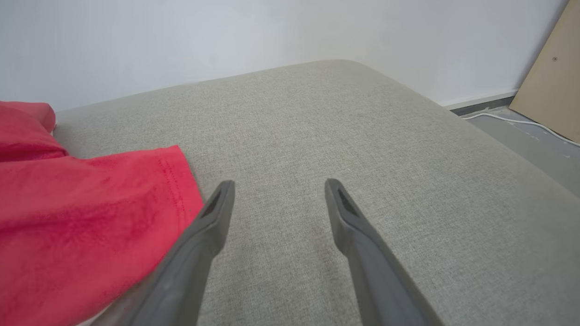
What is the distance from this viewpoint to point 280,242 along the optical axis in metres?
0.145

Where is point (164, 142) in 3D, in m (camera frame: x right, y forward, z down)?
(-0.121, 0.217, -0.020)

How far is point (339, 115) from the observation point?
246 mm

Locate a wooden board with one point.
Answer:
(553, 65)

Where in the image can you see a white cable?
(515,121)

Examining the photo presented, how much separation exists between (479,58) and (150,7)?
2.896ft

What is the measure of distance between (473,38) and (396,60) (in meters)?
0.250

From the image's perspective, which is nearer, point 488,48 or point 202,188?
point 202,188

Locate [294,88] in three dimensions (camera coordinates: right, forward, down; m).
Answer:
(0.007, 0.305, -0.100)

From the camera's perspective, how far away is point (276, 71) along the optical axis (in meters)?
0.373

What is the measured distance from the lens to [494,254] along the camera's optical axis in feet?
0.435

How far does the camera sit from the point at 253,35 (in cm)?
48.3

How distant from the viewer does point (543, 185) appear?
171 mm

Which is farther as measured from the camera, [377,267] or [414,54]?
[414,54]

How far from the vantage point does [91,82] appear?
0.446 meters

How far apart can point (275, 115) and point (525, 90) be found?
2.998ft

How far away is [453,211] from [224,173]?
169 millimetres

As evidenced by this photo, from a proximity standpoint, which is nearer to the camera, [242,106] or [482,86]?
[242,106]

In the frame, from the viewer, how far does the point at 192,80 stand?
0.501 m
